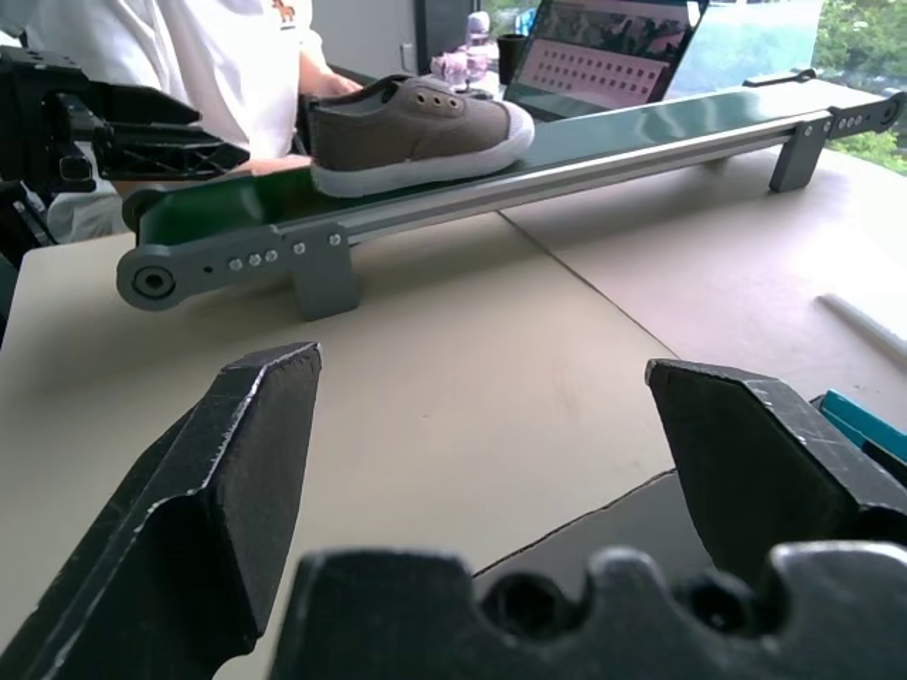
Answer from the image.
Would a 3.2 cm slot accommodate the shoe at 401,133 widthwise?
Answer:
nope
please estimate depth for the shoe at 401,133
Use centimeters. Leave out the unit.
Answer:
33.6
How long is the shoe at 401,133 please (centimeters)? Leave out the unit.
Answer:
14.2
